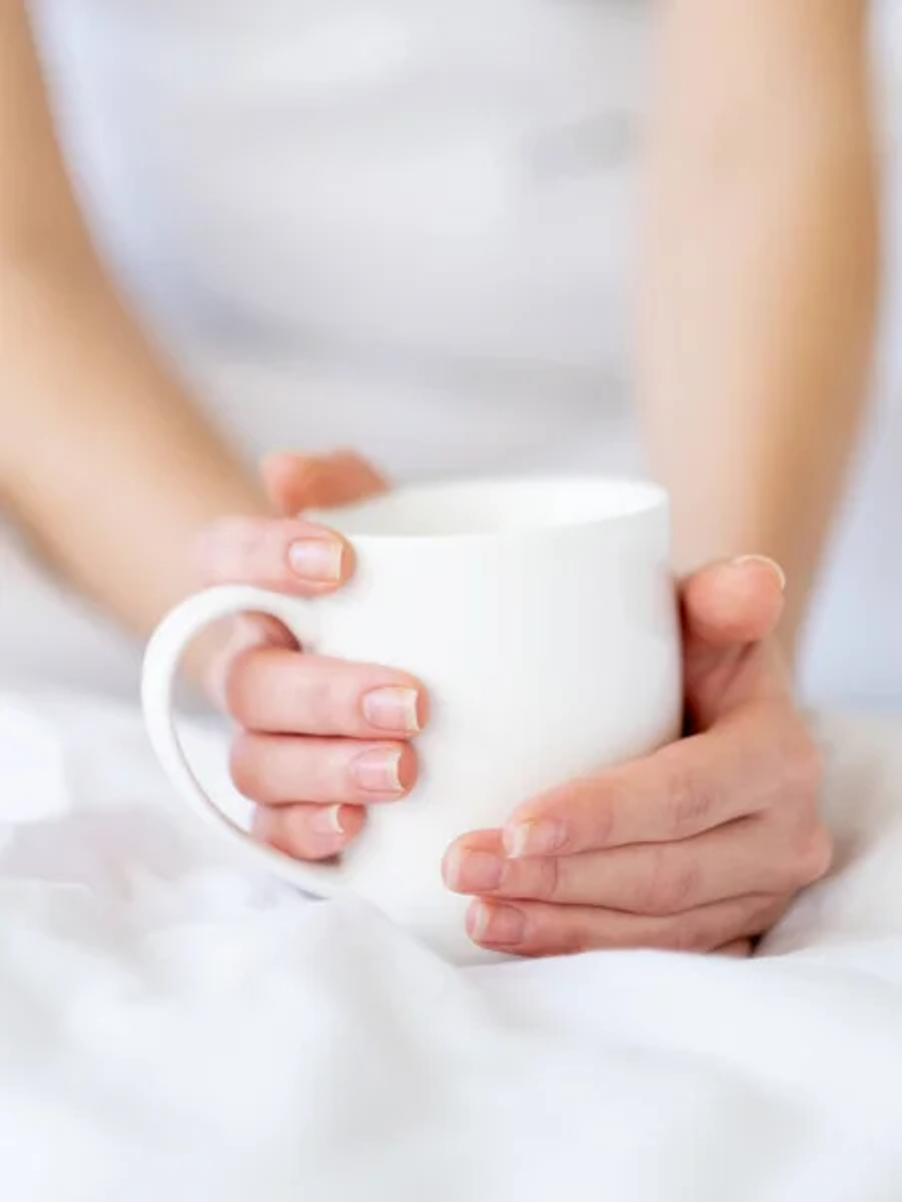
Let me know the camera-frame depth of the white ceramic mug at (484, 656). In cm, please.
59.1

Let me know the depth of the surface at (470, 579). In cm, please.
58.6

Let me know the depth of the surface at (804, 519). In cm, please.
81.4

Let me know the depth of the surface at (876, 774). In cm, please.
71.0

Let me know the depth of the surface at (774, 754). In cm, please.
64.8

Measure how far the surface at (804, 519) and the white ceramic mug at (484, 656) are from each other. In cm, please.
24.9

